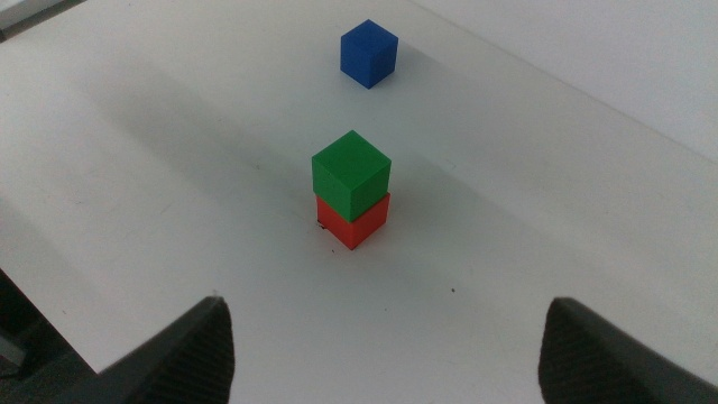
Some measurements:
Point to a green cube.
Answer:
(350, 172)
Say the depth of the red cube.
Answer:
Roughly 48.2cm
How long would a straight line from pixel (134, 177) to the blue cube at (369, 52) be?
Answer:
Roughly 28.9cm
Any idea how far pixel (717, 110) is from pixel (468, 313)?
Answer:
Roughly 35.2cm
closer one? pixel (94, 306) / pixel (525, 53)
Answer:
Pixel (94, 306)
